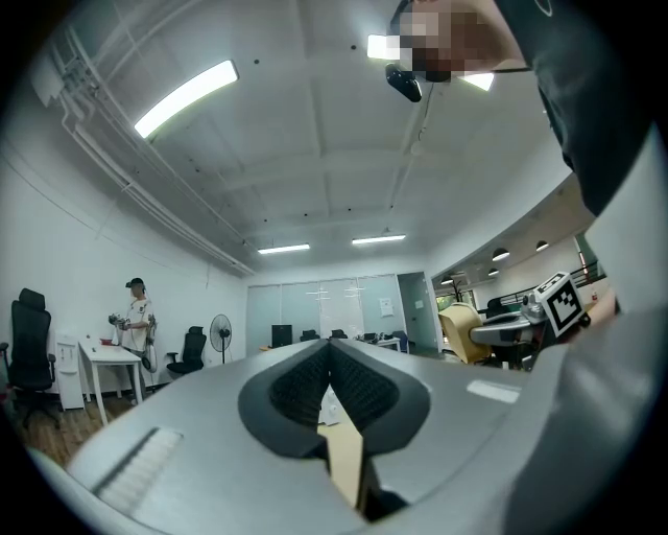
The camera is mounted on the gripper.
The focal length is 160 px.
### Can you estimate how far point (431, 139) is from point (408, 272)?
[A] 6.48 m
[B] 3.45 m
[B] 3.45 m

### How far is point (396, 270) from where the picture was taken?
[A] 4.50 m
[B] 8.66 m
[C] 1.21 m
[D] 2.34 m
[A] 4.50 m

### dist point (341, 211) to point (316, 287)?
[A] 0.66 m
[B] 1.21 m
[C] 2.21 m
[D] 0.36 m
[C] 2.21 m

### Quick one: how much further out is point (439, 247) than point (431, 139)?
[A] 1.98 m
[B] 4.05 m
[A] 1.98 m

